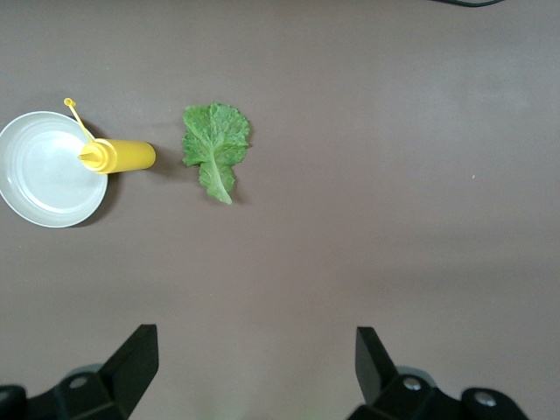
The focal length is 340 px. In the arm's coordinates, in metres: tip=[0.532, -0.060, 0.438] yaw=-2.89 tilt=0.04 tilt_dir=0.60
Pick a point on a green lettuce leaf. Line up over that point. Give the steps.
Green lettuce leaf: pixel (214, 144)
Where the gripper would land: (283, 213)
Offset right in the image ≈ -0.112 m
Offset up in the image ≈ 0.118 m
Image right, in the arm's axes = (cos(yaw), sin(yaw)) = (cos(-2.89), sin(-2.89)) = (-0.969, -0.249)
Image up, in the arm's axes = (-sin(yaw), cos(yaw)) = (0.249, -0.969)
Move = offset right · image right + offset up · image up = -0.112 · (-0.969, -0.249) + 0.118 · (0.249, -0.969) = (0.138, -0.086) m
Target = tip + move = (0.532, -0.060) + (0.138, -0.086) = (0.670, -0.146) m
Length of the move = √(0.138² + (-0.086)²) = 0.163 m
Lined up before the move (within 0.02 m)? 0.163 ≥ 0.02, so no
